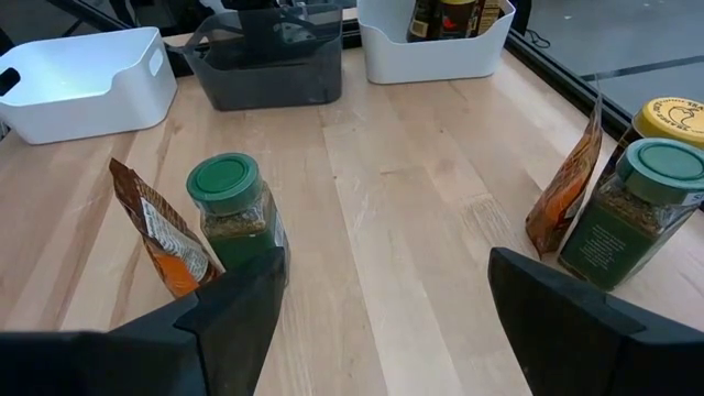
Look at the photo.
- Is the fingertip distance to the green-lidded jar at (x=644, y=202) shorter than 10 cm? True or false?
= False.
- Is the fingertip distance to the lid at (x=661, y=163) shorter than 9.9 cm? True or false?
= False.
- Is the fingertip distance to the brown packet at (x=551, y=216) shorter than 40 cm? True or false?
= True.
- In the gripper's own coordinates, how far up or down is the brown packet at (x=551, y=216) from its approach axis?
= 4.8 cm down.
